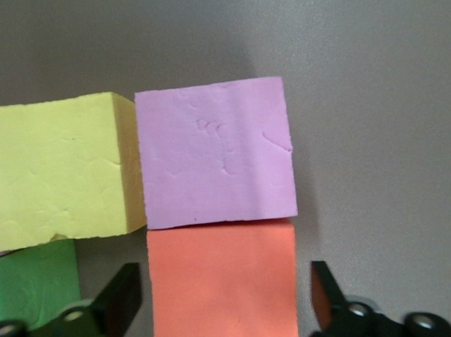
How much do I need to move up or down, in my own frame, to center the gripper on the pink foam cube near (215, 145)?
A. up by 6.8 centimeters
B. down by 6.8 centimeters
A
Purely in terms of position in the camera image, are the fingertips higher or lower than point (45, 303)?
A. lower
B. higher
B
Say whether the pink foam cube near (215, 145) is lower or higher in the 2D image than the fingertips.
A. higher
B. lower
A
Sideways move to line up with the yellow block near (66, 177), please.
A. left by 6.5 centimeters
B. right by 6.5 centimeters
A
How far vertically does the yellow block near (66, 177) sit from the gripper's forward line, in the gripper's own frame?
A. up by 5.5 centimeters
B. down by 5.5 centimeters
A
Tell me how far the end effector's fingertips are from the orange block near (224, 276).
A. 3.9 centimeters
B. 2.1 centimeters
A
